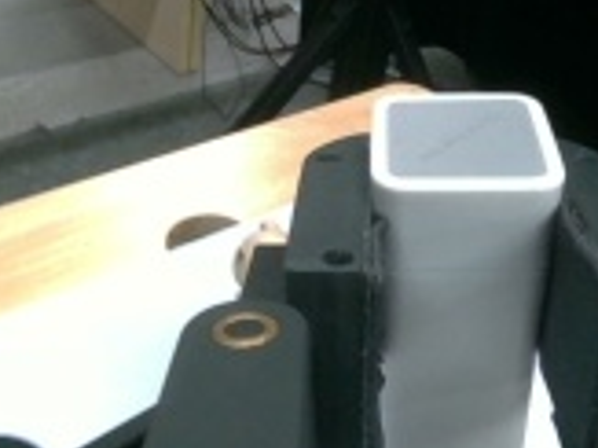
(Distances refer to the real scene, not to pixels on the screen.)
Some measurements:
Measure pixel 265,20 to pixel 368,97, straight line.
Around 133.9 centimetres, point to point.
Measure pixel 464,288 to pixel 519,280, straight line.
Around 0.6 centimetres, point to point.
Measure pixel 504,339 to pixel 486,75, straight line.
Around 149.0 centimetres, point to point.
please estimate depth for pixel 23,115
155.4 centimetres or so.
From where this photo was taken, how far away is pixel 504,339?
That's 9.6 centimetres.
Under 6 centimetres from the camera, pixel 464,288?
no
